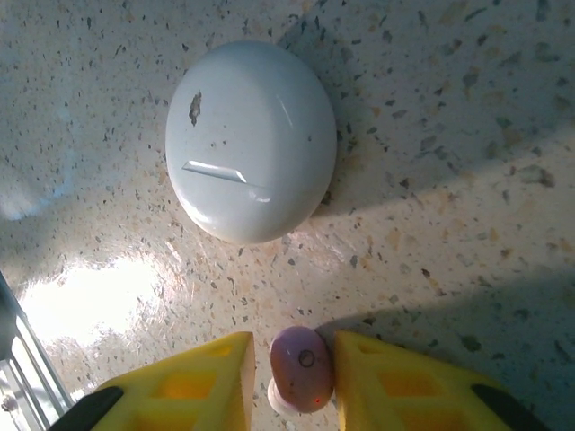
Estimate the distance between the camera and the loose earbud @ (302, 367). Use a full sentence. From where the picture was taken, the loose earbud @ (302, 367) is about 86 millimetres away.
Estimate the distance between the camera and the table @ (449, 224). Use a full sentence. From where the picture was taken, the table @ (449, 224) is about 74 millimetres away.
Estimate the distance between the camera and the closed case @ (252, 139). Use a full sentence. From where the picture was taken, the closed case @ (252, 139) is about 75 millimetres away.
Estimate the distance between the camera and point (534, 150). Use a full sentence. From where the picture was taken, point (534, 150) is about 64 millimetres away.
